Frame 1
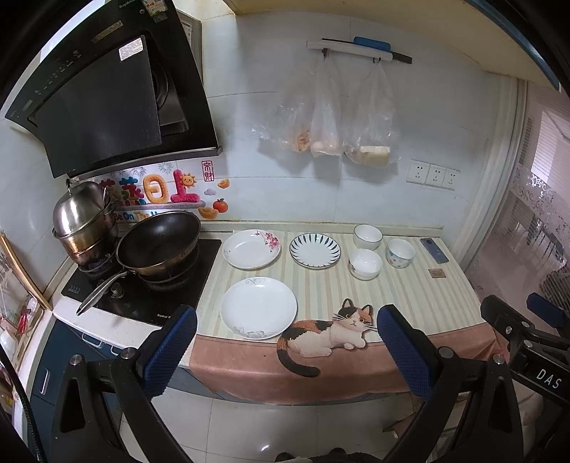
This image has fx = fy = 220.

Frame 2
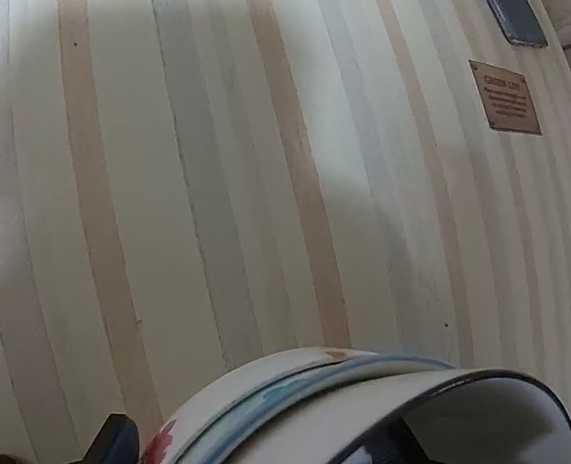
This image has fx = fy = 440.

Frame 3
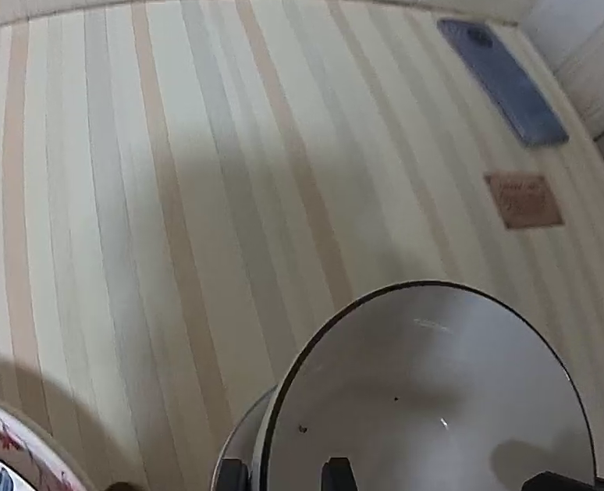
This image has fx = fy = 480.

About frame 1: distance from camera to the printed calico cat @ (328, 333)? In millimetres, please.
Approximately 515 mm.

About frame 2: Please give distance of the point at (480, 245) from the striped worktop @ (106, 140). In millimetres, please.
Approximately 188 mm.

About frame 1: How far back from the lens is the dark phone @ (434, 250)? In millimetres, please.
Approximately 760 mm.

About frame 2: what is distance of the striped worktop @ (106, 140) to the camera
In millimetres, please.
Approximately 143 mm.

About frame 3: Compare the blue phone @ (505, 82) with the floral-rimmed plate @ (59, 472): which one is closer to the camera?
The floral-rimmed plate.

